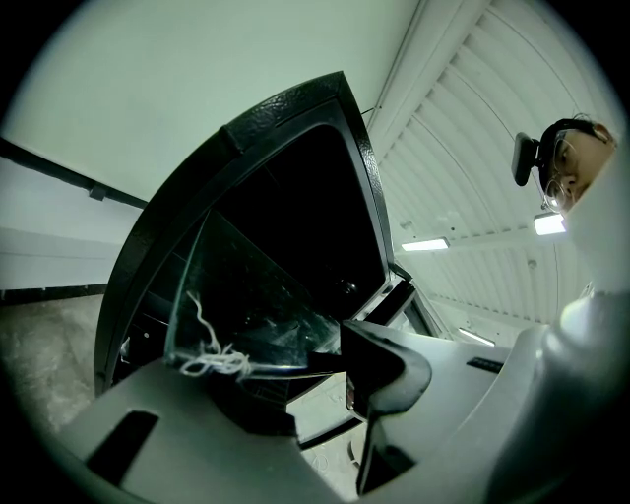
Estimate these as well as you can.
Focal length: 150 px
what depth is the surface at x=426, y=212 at around 2083 millimetres
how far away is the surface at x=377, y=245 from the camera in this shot around 213 millimetres
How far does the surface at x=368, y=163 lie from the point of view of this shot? around 132 millimetres
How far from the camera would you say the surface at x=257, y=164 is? around 87 millimetres
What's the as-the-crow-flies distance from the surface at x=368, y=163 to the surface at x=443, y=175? around 2217 millimetres
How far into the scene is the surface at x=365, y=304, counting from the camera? around 304 millimetres
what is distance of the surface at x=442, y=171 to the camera around 1395 millimetres
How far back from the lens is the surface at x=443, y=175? around 1423 millimetres
